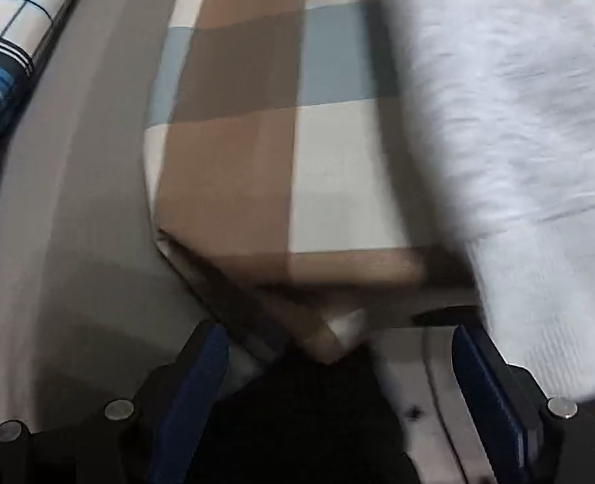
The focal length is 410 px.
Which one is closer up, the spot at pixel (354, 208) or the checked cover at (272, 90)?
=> The spot at pixel (354, 208)
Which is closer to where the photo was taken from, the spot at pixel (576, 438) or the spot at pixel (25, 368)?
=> The spot at pixel (576, 438)
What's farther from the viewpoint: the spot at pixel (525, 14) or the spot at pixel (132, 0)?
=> The spot at pixel (132, 0)
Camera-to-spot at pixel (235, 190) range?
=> 15.5 centimeters
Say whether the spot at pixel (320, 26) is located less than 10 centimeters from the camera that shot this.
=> No
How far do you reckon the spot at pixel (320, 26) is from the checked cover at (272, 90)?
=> 3.9 centimeters
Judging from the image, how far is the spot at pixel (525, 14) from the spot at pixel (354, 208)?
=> 10.7 centimeters
